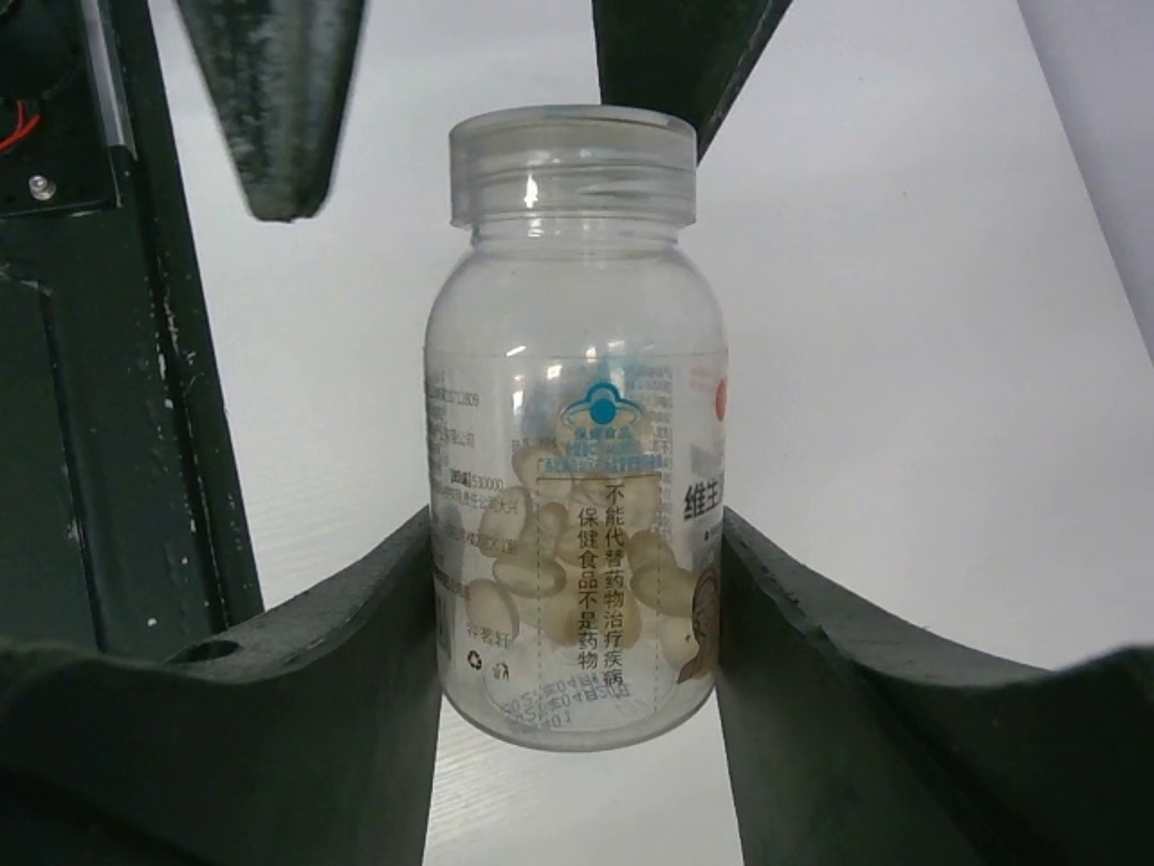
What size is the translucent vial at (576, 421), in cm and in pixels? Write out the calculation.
Physical size ~ 9.5 cm
Edges: (576, 107), (576, 749)
Apparent size = 749 - 107 = 642 px
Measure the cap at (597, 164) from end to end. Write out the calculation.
Physical size ~ 3.8 cm
Edges: (451, 166), (695, 164)
Apparent size = sqrt((695 - 451)**2 + (166 - 164)**2) = 244 px
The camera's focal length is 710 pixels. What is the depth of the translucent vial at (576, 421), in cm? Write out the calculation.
Distance from the camera = focal length * physical size / apparent size = 710 * 9.5 / 642 = 10.5 cm
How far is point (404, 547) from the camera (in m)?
0.114
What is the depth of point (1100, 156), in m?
0.567
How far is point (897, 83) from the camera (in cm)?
57.5
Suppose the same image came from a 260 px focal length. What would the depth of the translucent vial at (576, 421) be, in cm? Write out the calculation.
Distance from the camera = focal length * physical size / apparent size = 260 * 9.5 / 642 = 3.8 cm
